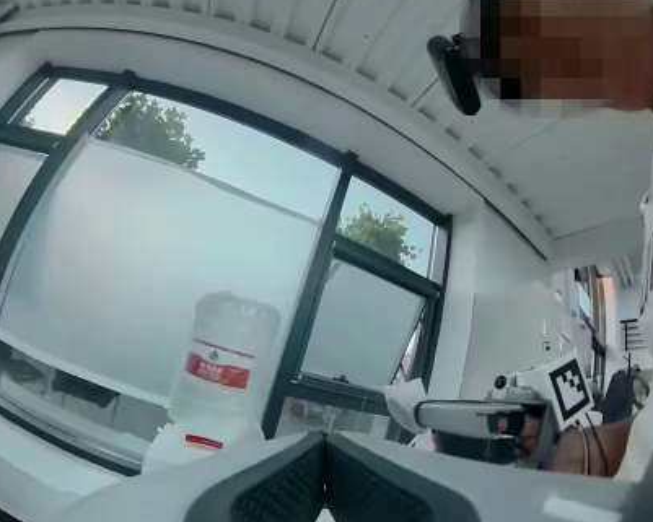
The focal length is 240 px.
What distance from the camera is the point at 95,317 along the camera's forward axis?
0.94m

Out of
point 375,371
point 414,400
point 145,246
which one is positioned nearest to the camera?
point 414,400

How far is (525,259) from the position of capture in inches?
73.94

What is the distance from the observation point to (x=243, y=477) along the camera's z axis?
0.05m

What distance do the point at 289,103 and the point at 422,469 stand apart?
6.077ft

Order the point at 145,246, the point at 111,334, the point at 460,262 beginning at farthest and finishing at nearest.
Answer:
1. the point at 460,262
2. the point at 145,246
3. the point at 111,334

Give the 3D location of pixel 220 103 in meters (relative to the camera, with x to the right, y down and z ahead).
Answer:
(-0.700, -1.106, 1.532)

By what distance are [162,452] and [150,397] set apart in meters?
0.66

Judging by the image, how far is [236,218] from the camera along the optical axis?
1.36 metres

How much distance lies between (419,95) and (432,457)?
1.93 m

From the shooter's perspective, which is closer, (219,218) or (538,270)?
(219,218)

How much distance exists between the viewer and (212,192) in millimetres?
1355

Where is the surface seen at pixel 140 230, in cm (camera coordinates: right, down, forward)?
(-98.1, -20.5, 115.0)

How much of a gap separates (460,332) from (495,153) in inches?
53.26

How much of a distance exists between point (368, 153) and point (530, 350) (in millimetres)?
1562

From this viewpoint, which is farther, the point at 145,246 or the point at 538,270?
the point at 538,270

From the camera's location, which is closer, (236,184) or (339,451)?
(339,451)

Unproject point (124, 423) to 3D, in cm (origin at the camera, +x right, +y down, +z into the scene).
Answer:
(-123.3, 91.1, 100.2)

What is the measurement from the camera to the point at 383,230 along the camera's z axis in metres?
1.78

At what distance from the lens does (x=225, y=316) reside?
64.3 centimetres

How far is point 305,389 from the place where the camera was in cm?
111.8

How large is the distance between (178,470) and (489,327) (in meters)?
1.54

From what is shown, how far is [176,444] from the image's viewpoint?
1.632 feet
